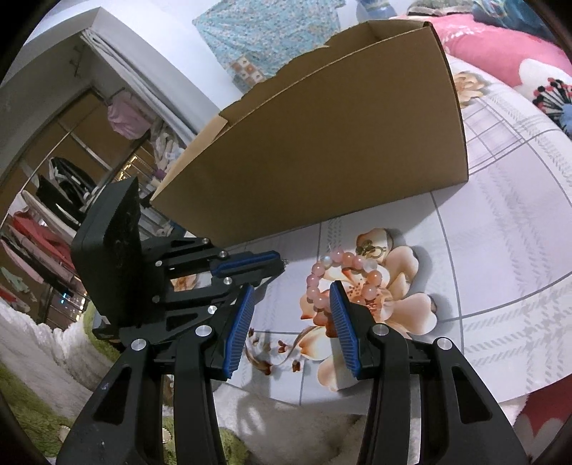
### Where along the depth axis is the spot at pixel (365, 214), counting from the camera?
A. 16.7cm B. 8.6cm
A. 16.7cm

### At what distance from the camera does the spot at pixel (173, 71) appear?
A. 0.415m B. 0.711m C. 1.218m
C. 1.218m

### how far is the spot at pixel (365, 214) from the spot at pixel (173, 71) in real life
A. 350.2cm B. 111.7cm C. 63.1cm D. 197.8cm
D. 197.8cm

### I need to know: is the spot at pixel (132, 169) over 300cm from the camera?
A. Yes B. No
B. No

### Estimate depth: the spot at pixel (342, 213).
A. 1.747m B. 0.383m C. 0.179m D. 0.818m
C. 0.179m

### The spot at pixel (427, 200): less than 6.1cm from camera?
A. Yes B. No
B. No

